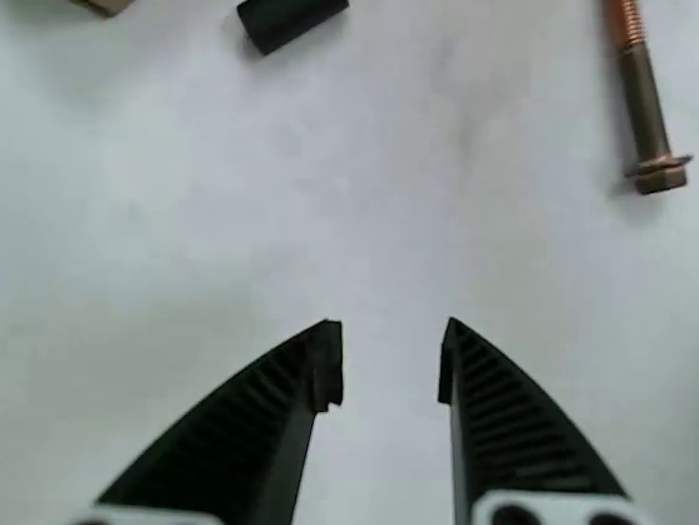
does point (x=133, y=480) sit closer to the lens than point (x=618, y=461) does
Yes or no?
Yes
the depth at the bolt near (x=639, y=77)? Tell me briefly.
The distance from the camera to the bolt near (x=639, y=77) is 17.7cm.
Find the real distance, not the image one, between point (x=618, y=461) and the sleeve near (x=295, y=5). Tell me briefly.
Straight-line distance, point (x=618, y=461) to the sleeve near (x=295, y=5): 19.3cm.
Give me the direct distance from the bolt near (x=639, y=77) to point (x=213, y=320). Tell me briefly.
The vector from the bolt near (x=639, y=77) to point (x=213, y=320) has a length of 16.9cm.
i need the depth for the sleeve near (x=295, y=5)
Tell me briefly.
From the lens, the sleeve near (x=295, y=5) is about 18.5cm away.
